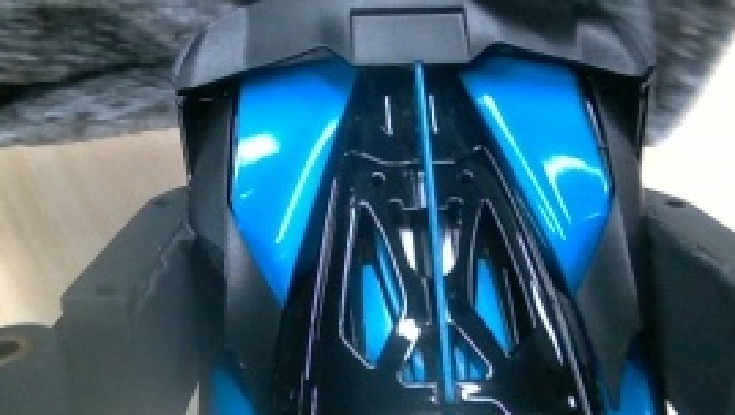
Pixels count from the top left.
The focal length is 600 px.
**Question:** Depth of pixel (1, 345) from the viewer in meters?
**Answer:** The camera is 0.062 m from pixel (1, 345).

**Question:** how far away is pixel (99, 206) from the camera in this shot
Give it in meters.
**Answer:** About 0.180 m.

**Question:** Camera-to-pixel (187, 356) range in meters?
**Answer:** It's 0.078 m away.

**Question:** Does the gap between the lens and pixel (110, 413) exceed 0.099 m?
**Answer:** nope

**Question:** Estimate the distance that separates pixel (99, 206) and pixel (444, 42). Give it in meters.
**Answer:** Looks like 0.140 m.

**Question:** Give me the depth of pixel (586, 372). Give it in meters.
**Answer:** The depth is 0.072 m.

